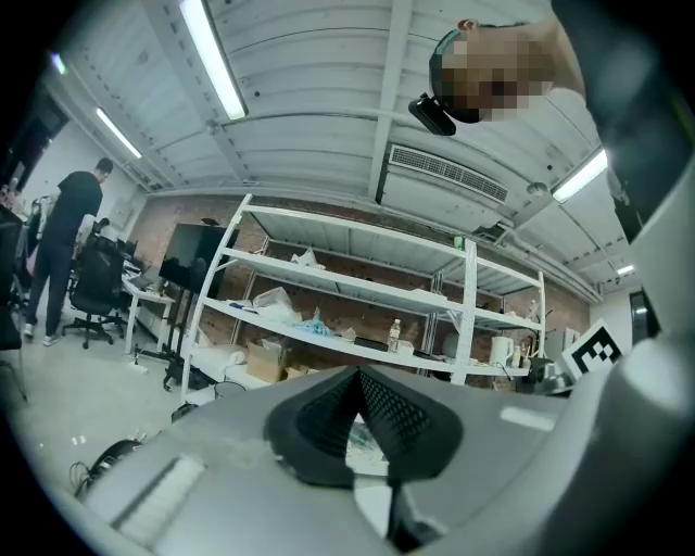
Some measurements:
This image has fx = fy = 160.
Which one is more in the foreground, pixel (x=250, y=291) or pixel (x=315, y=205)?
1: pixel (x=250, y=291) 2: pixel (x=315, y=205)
1: pixel (x=250, y=291)
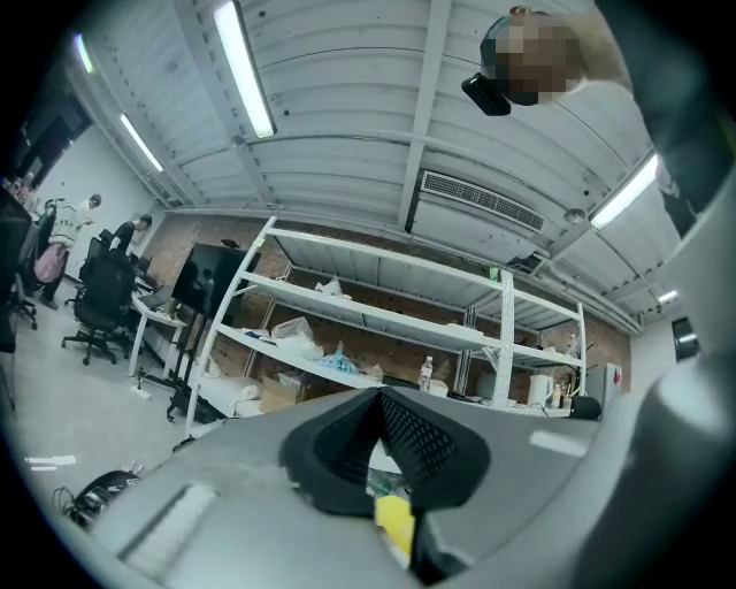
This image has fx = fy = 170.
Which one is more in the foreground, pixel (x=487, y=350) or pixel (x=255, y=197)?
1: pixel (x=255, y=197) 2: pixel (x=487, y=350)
2: pixel (x=487, y=350)
